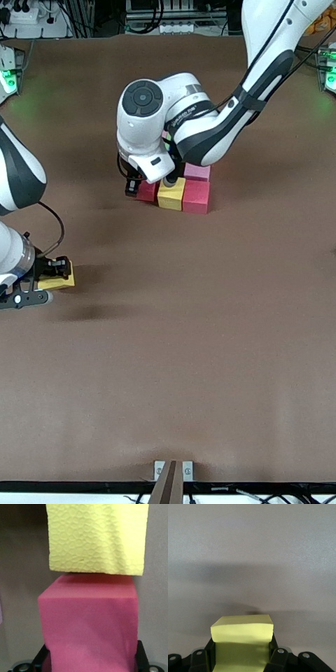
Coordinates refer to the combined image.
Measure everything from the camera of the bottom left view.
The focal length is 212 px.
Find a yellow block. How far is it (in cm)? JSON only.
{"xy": [95, 520], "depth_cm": 12.3}
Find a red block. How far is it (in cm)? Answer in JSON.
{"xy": [89, 629], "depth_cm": 12.9}
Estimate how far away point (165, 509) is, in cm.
17.4
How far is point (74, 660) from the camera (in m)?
0.135
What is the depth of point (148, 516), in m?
0.177
